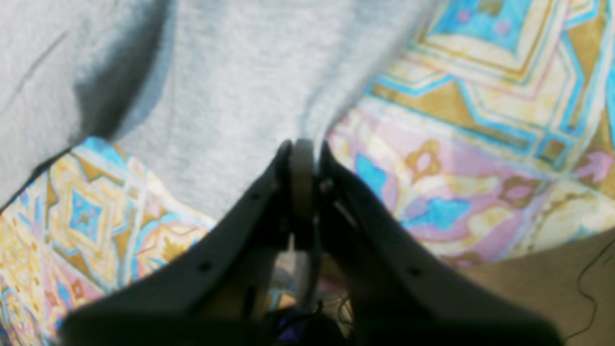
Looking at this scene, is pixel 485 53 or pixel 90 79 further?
pixel 90 79

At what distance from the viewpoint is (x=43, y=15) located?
156 mm

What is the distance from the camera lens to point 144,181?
15.0cm

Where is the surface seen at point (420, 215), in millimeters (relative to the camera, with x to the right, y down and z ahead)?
(46, 17, 107)

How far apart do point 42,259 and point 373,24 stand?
0.269 m

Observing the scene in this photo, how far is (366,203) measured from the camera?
8.0cm

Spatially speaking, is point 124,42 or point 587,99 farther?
point 124,42

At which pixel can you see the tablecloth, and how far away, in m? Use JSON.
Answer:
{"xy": [480, 120], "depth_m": 0.096}

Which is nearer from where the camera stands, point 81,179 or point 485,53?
point 485,53

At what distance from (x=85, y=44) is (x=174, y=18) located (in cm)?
6.3

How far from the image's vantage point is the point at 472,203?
0.101 meters

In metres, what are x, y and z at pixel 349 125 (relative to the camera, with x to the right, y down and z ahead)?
(0.017, -0.020, 0.109)

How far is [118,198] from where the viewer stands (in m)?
0.159

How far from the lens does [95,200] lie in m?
0.165

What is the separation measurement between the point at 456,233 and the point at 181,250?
0.457 ft

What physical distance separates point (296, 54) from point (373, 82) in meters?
0.035

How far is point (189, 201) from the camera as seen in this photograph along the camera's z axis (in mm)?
141

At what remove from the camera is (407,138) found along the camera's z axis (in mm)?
103

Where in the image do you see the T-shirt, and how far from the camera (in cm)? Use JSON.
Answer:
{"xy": [215, 95], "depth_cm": 12.6}
